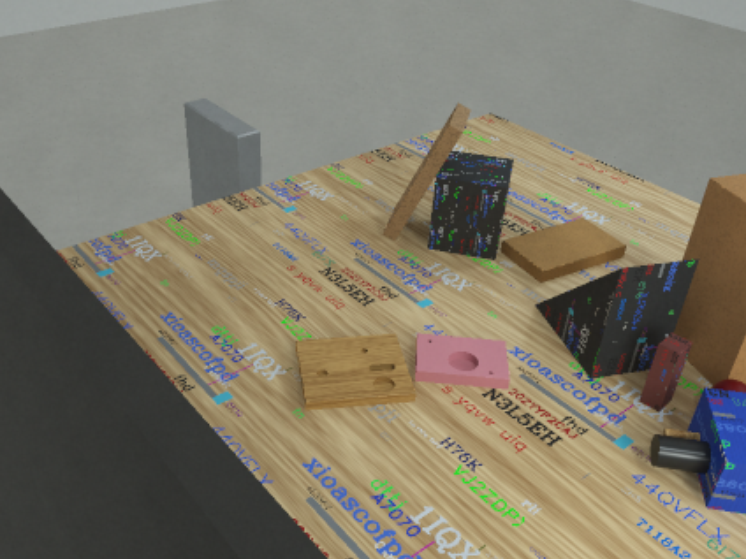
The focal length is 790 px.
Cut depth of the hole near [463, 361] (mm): 10
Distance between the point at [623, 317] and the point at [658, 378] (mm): 69
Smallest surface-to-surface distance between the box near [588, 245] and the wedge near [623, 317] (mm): 41
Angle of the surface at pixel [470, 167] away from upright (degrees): 90
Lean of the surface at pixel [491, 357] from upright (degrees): 90
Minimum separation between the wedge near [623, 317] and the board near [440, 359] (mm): 72
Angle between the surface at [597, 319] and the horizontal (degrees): 89
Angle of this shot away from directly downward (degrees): 56
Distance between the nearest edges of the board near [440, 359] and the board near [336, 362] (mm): 7
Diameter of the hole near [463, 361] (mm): 32
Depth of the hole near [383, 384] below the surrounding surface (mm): 6
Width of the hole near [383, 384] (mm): 22
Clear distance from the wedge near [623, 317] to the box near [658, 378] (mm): 29
